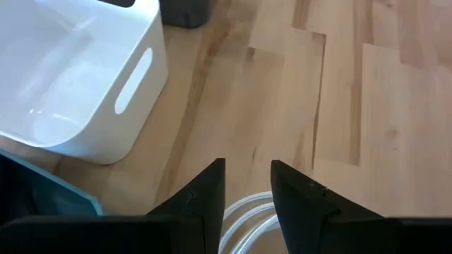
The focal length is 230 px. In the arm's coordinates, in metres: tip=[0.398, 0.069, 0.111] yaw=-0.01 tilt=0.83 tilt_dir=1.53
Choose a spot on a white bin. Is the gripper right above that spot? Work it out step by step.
White bin: at (83, 70)
Where the gripper would land: (236, 204)
Offset right in the image ≈ -0.160 m
Offset up in the image ≈ 0.133 m
Image right, in the arm's axes = (cos(yaw), sin(yaw)) = (cos(-0.01), sin(-0.01)) = (1.000, -0.010)
Image up, in the arm's axes = (-sin(yaw), cos(yaw)) = (0.010, 1.000)
Move = offset right * image right + offset up * image up = -0.160 * (1.000, -0.010) + 0.133 * (0.010, 1.000) = (-0.159, 0.135) m
New position = tip + move = (0.398, 0.069) + (-0.159, 0.135) = (0.239, 0.204) m
Length of the move = sqrt((-0.159)^2 + 0.135^2) = 0.209 m
Lined up (within 0.02 m)? 0.209 >= 0.02, so no
